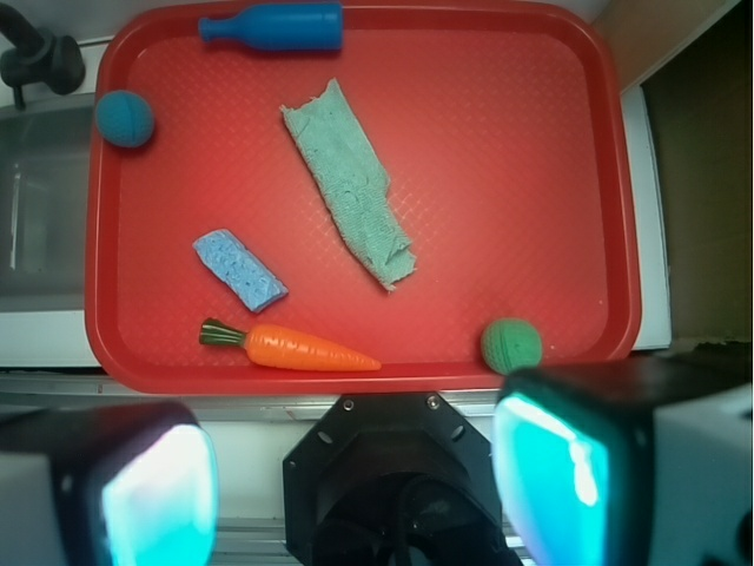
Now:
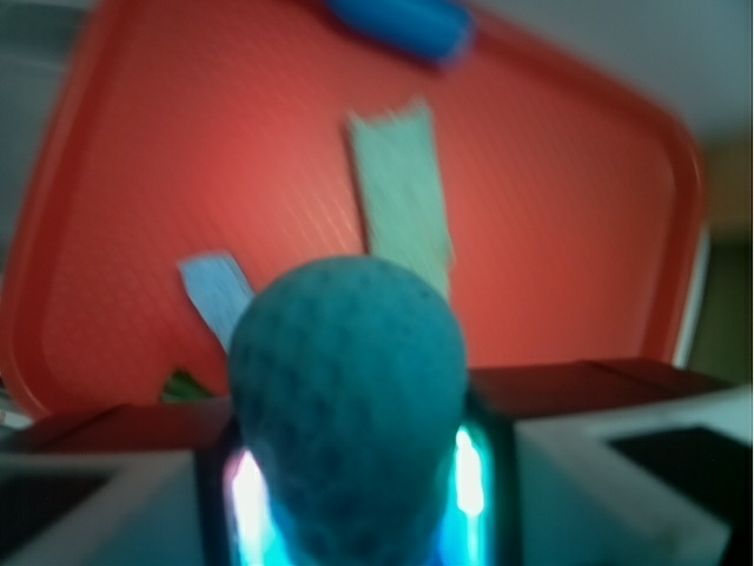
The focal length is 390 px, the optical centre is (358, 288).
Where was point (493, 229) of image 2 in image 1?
[418, 150]
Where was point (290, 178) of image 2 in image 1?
[252, 165]
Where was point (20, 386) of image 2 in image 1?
[108, 360]
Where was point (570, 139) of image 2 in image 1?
[462, 61]
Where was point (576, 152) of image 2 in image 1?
[471, 69]
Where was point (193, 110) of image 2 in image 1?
[176, 143]
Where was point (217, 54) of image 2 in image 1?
[181, 102]
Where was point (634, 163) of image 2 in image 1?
[529, 59]
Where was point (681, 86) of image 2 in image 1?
out of view
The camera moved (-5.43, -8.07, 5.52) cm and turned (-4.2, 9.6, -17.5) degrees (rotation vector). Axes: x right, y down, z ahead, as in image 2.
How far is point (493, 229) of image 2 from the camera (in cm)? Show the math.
Same point in image 1: (418, 150)
Lens distortion: small
Without the rotation = (418, 150) rotated by (4.2, -9.6, 17.5) degrees = (397, 136)
Parallax in x = 397 − 493 = -96 px
Pixels from centre = 397 − 358 = 39 px
Depth = (focal length × move right − pixels from centre × move ahead) / parallax = (390 × (-5.43) − 39 × 5.52) / (-96) = (-2117.7 − 215.28) / (-96) = -2332.98 / (-96) = 24.3 cm
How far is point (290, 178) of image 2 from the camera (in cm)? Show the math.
Same point in image 1: (252, 165)
Lens distortion: small
Without the rotation = (252, 165) rotated by (4.2, -9.6, 17.5) degrees = (226, 86)
Parallax in y = 86 − 178 = -92 px
Pixels from centre = 86 − 288 = -202 px
Depth = (focal length × move down − pixels from centre × move ahead) / parallax = (390 × (-8.07) − (-202) × 5.52) / (-92) = (-3147.3 − (-1115.04)) / (-92) = -2032.26 / (-92) = 22.1 cm
